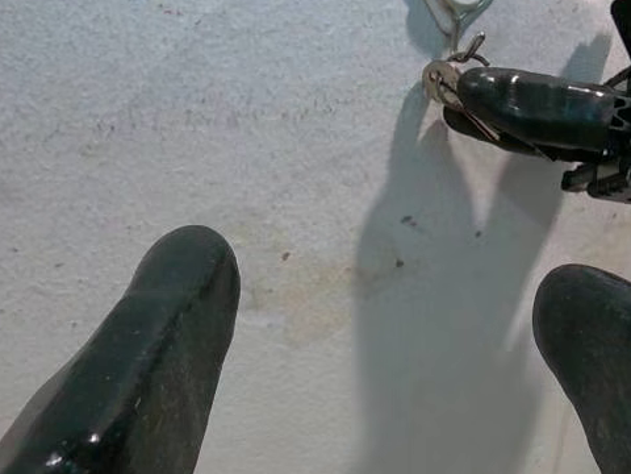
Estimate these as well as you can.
Operator: Calculate the distance from the keys near column 441, row 80 to the point at column 196, row 377.
[a] 363 mm [b] 1135 mm [c] 205 mm [d] 641 mm
Robot: c
Operator: Looking at this photo, what's the depth of the keys near column 441, row 80?
[a] 243 mm [b] 1027 mm [c] 500 mm [d] 2109 mm
Robot: a
Operator: The point at column 339, row 216 is how far from the camera?
[a] 376 mm [b] 263 mm
Robot: b
Operator: Report the depth value at the point at column 352, row 390.
[a] 590 mm [b] 166 mm [c] 88 mm [d] 313 mm
Robot: d
